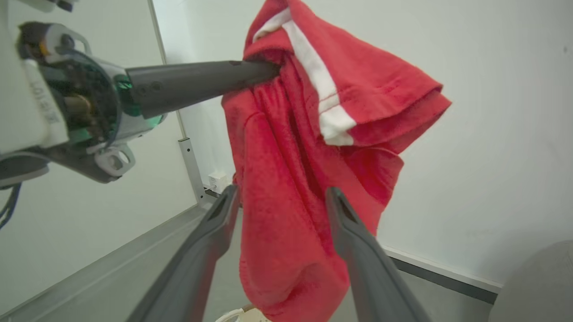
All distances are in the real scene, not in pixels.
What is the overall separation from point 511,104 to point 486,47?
0.379 feet

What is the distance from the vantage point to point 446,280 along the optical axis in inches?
23.42

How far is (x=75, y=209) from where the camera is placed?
25.62 inches

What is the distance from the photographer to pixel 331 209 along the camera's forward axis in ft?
0.315

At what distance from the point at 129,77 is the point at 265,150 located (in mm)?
74

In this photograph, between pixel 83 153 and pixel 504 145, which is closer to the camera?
pixel 83 153

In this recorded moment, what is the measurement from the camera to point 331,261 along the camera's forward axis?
12.7cm

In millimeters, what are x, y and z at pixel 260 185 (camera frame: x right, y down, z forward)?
(-13, 4, 116)

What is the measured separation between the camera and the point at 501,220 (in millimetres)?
466

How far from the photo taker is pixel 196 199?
38.42 inches

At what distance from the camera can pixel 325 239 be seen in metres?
0.125

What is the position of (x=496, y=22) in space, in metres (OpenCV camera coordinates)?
(0.373, -0.274, 0.351)

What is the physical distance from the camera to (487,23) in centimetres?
35.9

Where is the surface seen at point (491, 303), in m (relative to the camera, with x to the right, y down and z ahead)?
(0.542, 0.327, 0.531)

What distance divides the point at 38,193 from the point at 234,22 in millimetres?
759

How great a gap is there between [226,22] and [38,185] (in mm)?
732

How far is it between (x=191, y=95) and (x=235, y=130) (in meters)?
0.029

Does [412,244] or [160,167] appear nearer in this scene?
[412,244]

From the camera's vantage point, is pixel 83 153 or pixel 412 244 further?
pixel 412 244

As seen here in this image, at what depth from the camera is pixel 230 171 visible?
39.37 inches

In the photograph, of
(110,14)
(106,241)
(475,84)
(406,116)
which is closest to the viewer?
(406,116)

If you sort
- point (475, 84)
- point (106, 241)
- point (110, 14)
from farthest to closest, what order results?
point (106, 241) → point (110, 14) → point (475, 84)

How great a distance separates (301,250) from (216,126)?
91.4 cm
